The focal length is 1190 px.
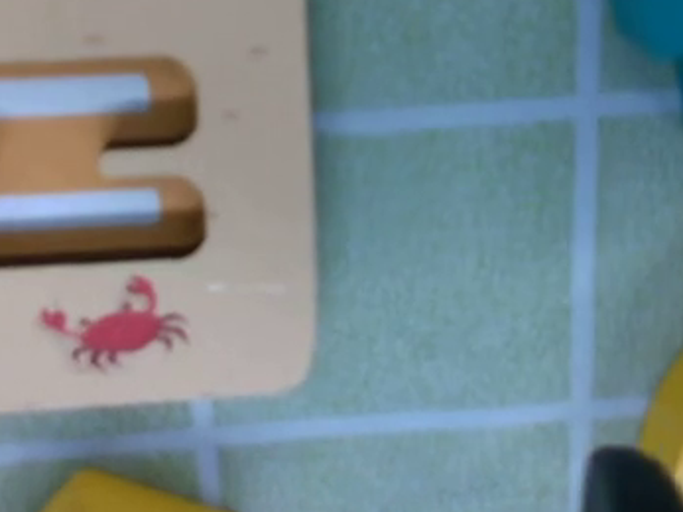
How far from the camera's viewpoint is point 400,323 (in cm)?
14.4

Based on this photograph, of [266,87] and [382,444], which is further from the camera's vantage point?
[382,444]

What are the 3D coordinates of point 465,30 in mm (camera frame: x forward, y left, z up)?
(131, -14, 25)

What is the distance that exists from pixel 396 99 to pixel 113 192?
3.4cm

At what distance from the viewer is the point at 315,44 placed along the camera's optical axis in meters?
0.13

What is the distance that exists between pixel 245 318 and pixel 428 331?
0.02 m

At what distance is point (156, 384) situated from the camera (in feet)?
0.46

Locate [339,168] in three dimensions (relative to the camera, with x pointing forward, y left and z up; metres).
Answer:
(0.136, 0.000, 0.010)

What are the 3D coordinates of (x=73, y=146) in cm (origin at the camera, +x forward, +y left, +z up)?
(13.1, 3.0, 1.2)

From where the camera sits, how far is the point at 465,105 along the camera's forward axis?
0.13 metres

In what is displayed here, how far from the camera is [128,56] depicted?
0.406 ft

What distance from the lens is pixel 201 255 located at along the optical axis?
133 mm

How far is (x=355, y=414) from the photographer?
14.9 centimetres

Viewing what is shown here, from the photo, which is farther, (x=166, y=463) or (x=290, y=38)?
(x=166, y=463)

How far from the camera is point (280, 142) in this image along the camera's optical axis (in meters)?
0.13

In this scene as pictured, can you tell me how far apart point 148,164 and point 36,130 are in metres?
0.01

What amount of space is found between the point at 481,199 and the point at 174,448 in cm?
4.9

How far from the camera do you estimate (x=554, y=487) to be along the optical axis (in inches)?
6.09

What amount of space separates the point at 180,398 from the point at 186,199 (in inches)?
0.93

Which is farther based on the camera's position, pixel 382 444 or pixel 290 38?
pixel 382 444
